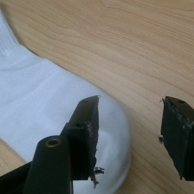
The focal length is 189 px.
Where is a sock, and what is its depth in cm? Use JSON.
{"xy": [15, 95], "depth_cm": 18.0}
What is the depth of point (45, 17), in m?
0.23
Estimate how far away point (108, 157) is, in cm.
13.3
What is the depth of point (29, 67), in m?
0.19
